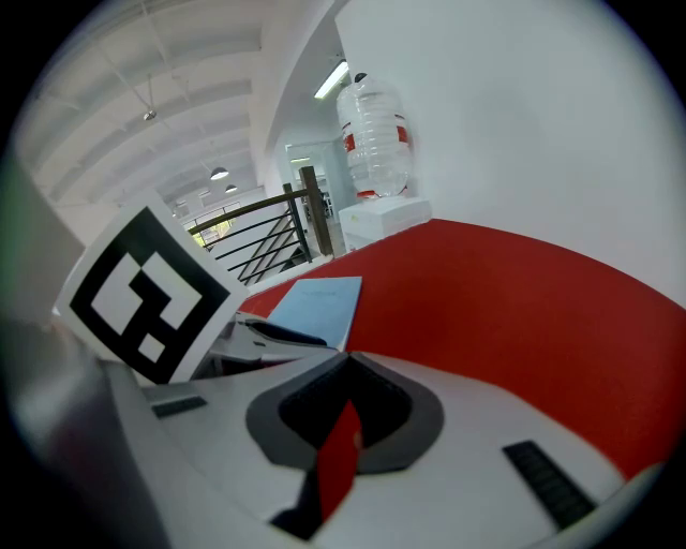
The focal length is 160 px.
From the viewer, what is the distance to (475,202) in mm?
438

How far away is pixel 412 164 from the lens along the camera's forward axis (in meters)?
0.548

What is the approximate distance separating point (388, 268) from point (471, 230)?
35.4 cm

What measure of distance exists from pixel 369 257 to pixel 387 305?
0.183 meters

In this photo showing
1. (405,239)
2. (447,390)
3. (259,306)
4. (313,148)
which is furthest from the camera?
(313,148)

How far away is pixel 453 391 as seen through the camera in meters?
0.051

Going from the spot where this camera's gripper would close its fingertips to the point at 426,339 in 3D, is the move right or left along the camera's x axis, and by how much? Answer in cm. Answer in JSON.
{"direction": "right", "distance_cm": 10.4}

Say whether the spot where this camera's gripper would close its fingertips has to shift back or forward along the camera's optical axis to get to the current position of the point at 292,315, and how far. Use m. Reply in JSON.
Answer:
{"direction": "forward", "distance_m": 0.151}

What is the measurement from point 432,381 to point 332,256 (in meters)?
2.203

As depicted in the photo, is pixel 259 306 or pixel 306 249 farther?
pixel 306 249

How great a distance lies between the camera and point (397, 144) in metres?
0.458

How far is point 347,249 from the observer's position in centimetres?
77.9

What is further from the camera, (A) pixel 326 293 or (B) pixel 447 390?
(A) pixel 326 293

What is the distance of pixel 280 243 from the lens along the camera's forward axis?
10.144 ft

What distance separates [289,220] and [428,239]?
10.544ft

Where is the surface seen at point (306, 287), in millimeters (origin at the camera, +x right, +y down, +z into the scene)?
(-85, 31, 325)

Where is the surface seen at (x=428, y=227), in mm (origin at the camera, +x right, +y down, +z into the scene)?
(287, -160, 527)

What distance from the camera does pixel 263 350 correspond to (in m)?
0.097

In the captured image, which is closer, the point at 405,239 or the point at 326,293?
the point at 326,293

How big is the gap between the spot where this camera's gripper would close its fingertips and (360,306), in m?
0.153

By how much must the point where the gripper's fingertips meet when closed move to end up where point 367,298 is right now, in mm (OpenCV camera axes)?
(41, -9, 164)

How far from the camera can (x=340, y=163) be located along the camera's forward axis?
160.35 inches

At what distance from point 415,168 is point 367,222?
1.073ft

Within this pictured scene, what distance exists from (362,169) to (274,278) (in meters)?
1.870

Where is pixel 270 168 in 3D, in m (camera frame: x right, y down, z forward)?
(-1.979, -2.689, 3.522)

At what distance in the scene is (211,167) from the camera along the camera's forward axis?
3499 mm

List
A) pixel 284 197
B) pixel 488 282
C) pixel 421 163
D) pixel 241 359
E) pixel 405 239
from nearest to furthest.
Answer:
pixel 241 359
pixel 488 282
pixel 405 239
pixel 421 163
pixel 284 197
